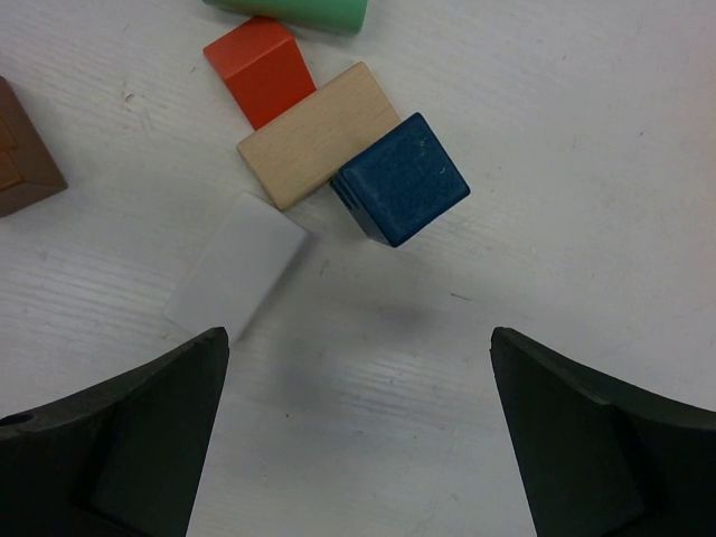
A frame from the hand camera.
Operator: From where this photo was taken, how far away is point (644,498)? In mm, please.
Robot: 70 mm
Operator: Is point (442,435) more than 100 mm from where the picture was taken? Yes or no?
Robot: Yes
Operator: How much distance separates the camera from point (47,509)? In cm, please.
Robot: 6.5 cm
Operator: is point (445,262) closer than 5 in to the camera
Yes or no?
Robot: No
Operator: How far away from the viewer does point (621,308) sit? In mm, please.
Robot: 209 mm
